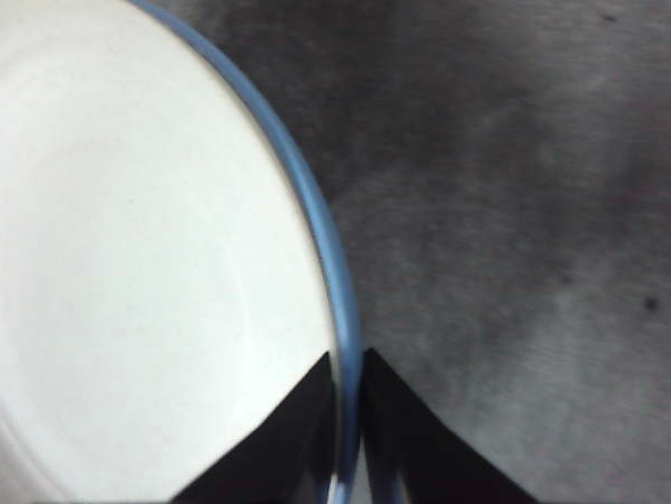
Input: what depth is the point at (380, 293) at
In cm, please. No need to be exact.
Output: roughly 20 cm
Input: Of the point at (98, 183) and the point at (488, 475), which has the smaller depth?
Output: the point at (488, 475)
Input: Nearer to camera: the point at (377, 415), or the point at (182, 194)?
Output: the point at (377, 415)
